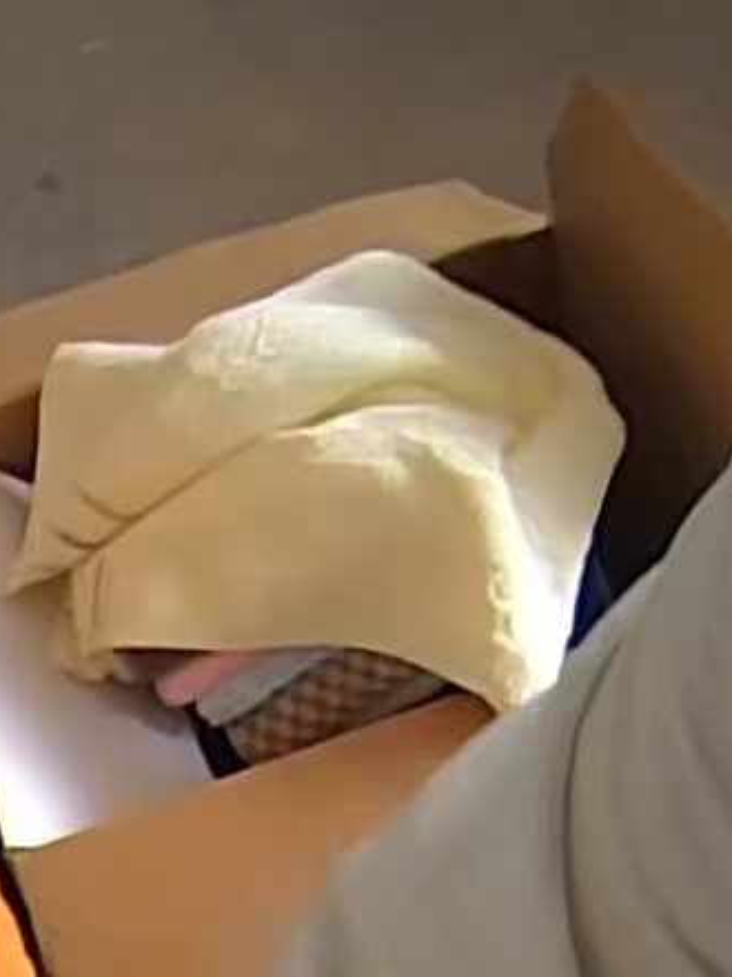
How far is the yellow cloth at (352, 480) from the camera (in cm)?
77.1
